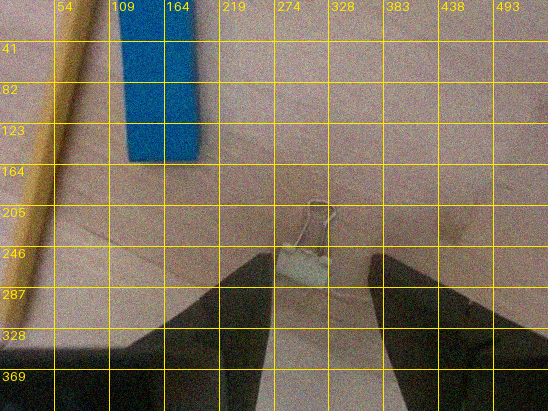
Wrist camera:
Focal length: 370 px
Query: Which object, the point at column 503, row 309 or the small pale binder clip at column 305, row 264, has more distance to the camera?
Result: small pale binder clip at column 305, row 264
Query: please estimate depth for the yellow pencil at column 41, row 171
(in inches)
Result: 4.4
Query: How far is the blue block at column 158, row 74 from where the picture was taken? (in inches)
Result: 4.1
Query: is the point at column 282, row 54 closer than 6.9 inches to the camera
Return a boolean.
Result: true
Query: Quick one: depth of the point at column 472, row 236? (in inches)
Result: 4.1
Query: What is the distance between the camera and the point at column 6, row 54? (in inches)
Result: 4.5
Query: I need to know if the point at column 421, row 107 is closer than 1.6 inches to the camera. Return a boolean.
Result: false
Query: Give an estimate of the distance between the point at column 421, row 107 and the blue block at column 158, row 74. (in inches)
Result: 2.9
